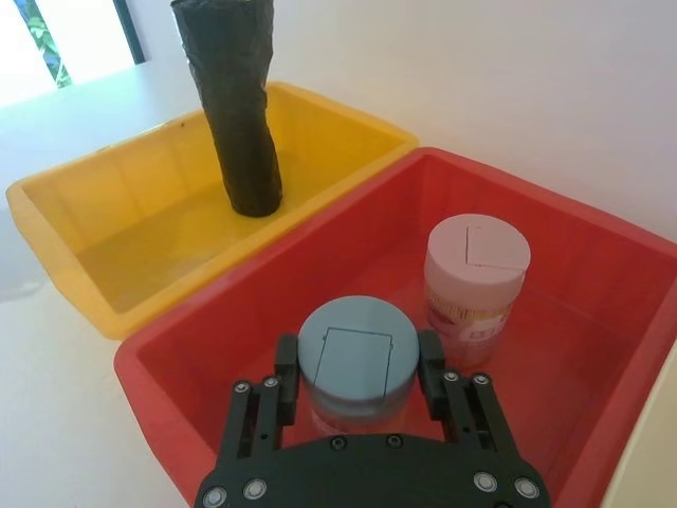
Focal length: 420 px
**Question:** Do you know how wide the blue-lidded jar is (m)? Just the number.
**Answer:** 0.046

